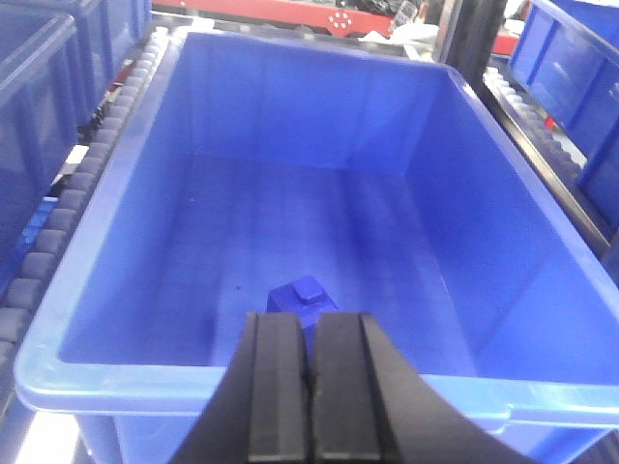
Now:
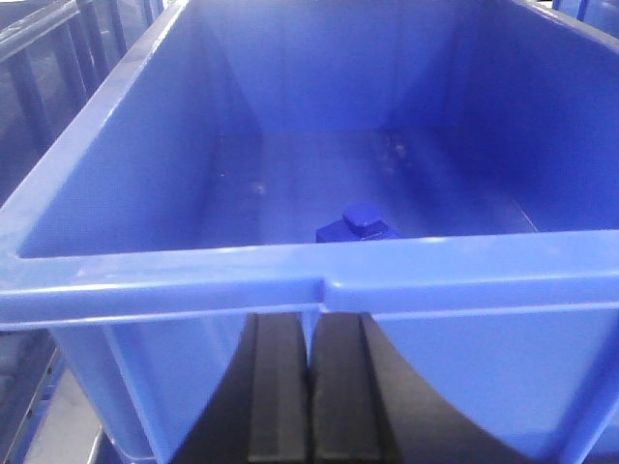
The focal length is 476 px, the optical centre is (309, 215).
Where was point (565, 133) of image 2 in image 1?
[480, 226]
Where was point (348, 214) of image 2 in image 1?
[297, 285]
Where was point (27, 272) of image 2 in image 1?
[67, 376]
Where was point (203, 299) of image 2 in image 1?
[187, 405]
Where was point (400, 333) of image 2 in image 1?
hidden
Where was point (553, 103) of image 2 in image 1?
[476, 197]
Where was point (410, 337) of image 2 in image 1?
hidden
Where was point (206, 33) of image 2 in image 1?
[193, 67]
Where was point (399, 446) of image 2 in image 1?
on the gripper
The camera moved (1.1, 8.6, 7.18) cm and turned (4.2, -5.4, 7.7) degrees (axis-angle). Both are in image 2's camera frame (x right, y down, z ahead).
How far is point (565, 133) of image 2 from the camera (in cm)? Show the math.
Same point in image 1: (480, 226)
Lens distortion: small
Corrected for the turn = (480, 226) rotated by (-4.2, 5.4, -7.7) degrees = (535, 235)
Parallax in y = 235 − 133 = 102 px
Pixels from centre = 235 − 215 = 20 px
Depth = (focal length × move down − pixels from centre × move ahead) ÷ parallax = (476 × 8.6 − 20 × 7.18) ÷ 102 = (4093.6 − 143.6) ÷ 102 = 3950 ÷ 102 = 38.7 cm
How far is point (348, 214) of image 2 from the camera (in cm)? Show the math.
Same point in image 1: (297, 285)
Lens distortion: small
Corrected for the turn = (297, 285) rotated by (-4.2, 5.4, -7.7) degrees = (354, 319)
Parallax in y = 319 − 214 = 105 px
Pixels from centre = 319 − 215 = 104 px
Depth = (focal length × move down − pixels from centre × move ahead) ÷ parallax = (476 × 8.6 − 104 × 7.18) ÷ 105 = (4093.6 − 746.72) ÷ 105 = 3346.88 ÷ 105 = 31.9 cm
